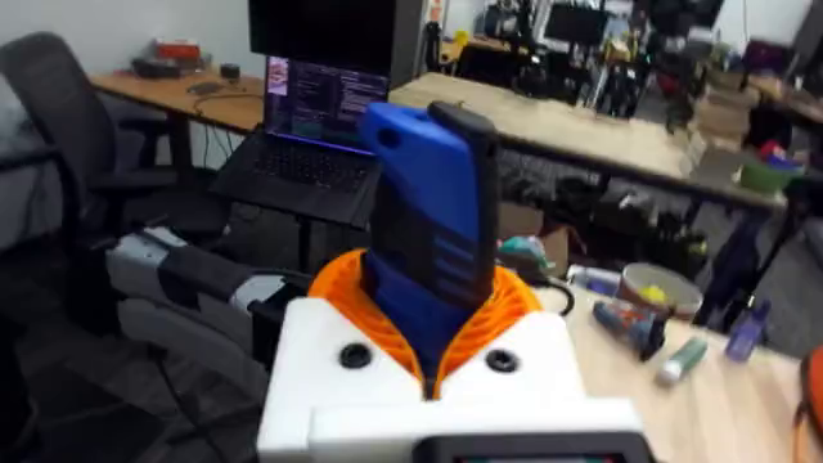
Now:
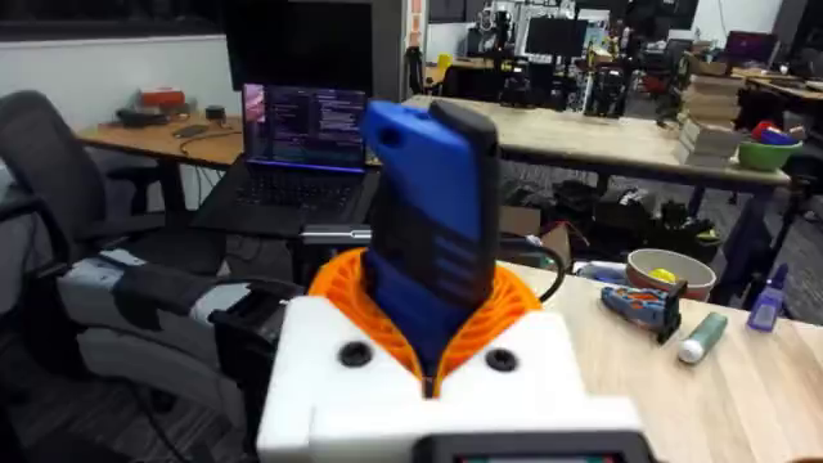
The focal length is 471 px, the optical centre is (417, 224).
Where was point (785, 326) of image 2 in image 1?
[759, 355]
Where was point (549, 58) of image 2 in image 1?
[567, 46]
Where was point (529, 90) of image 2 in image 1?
[543, 81]
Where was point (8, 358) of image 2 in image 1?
[8, 292]
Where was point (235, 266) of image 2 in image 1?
[236, 226]
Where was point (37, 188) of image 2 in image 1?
[57, 137]
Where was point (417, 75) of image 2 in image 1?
[433, 51]
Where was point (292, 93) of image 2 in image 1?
[315, 70]
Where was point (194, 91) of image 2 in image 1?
[210, 46]
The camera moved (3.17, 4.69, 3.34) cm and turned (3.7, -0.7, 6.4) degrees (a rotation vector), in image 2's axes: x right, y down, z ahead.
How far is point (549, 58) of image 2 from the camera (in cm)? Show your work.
In image 1: (567, 46)
Lens distortion: small
With the camera's turn undone = (567, 46) rotated by (-3.7, 0.7, -6.4) degrees = (551, 64)
Shift in y = 64 - 58 = 6 px, too small to triangulate
Depth by eye ≈ 422.2 cm
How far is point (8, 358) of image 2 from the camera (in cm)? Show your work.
In image 1: (8, 292)
Lens distortion: small
With the camera's turn undone = (8, 292) rotated by (-3.7, 0.7, -6.4) degrees = (24, 368)
Shift in x = 24 - 8 = 16 px
Pixels from centre = 24 - 417 = -393 px
Depth = (focal length · move right - pixels from centre · move ahead) / shift = (471 · 3.17 - (-393) · 3.34) / 16 = (1493.07 - (-1312.62)) / 16 = 2805.69 / 16 = 175.4 cm
